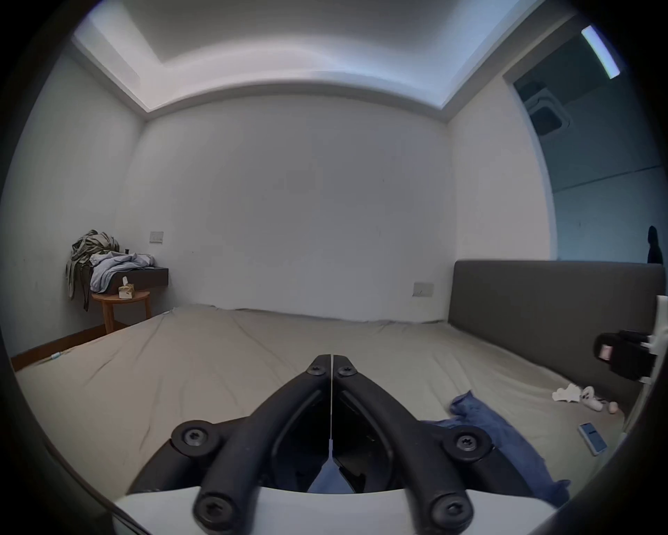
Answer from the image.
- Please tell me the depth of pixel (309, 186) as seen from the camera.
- Depth: 1317 millimeters.
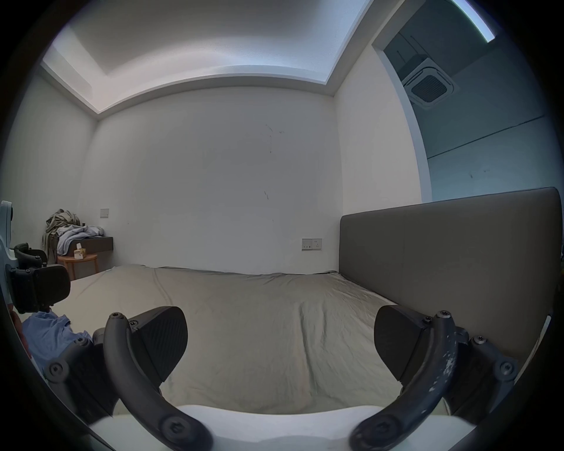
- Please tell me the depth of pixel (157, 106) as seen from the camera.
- Depth: 1196 millimeters.
